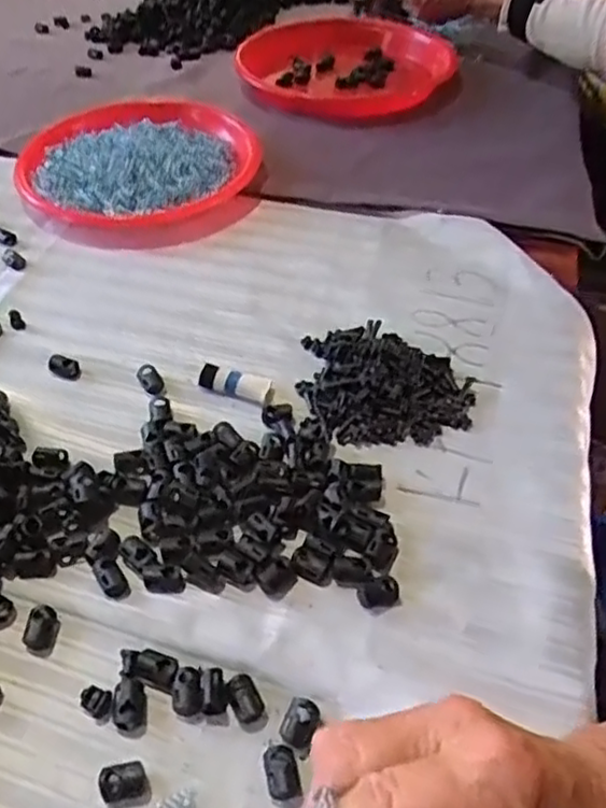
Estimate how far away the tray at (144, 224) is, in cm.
62.0
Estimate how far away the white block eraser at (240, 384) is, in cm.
45.6
